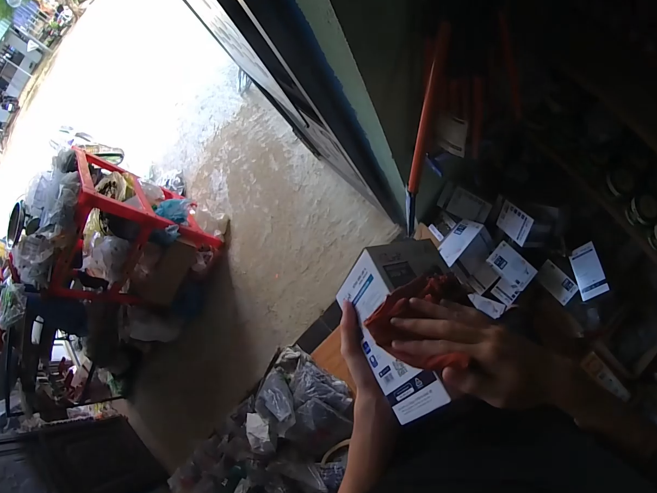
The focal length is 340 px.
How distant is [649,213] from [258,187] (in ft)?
5.609

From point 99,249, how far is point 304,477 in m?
1.262

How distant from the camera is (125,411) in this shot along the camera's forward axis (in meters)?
1.864

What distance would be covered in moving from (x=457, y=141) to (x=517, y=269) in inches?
21.52

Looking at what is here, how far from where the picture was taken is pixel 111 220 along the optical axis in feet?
3.757

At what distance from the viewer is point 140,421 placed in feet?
5.865

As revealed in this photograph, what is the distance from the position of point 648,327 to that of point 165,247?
78.44 inches

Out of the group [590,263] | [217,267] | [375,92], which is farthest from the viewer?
[217,267]

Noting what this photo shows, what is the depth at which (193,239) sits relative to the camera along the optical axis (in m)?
1.558

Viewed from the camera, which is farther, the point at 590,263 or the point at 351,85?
the point at 590,263

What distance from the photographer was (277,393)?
125.1 centimetres

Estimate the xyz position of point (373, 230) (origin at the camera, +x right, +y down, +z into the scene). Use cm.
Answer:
(20.4, -7.2, 149.7)

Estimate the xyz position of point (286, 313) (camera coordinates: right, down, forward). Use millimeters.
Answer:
(-210, 318, 1587)

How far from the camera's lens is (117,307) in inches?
61.66

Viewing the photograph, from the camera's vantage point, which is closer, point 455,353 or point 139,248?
point 455,353

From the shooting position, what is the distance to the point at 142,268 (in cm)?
154.5

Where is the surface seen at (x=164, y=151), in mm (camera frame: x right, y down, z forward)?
(-1182, -661, 2089)

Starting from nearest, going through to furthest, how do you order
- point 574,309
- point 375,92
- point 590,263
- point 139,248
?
point 375,92 → point 590,263 → point 574,309 → point 139,248

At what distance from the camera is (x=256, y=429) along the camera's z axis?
1.200 metres

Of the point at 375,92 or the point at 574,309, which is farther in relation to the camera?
the point at 574,309

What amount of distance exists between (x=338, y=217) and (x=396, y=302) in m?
1.300

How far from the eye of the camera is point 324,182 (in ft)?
5.381

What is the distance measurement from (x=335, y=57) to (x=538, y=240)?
0.857 m
